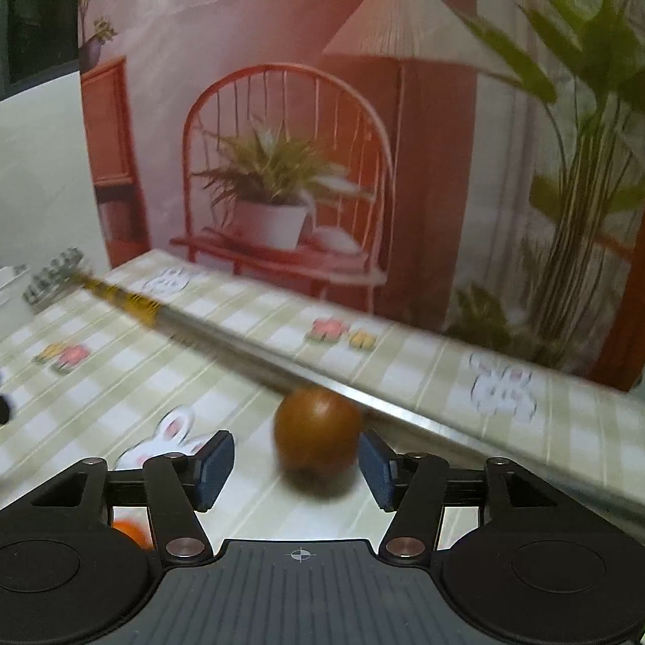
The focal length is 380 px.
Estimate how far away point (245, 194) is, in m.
0.639
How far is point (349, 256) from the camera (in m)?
0.625
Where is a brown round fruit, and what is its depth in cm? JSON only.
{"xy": [317, 425], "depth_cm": 24.4}
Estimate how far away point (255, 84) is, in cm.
50.3
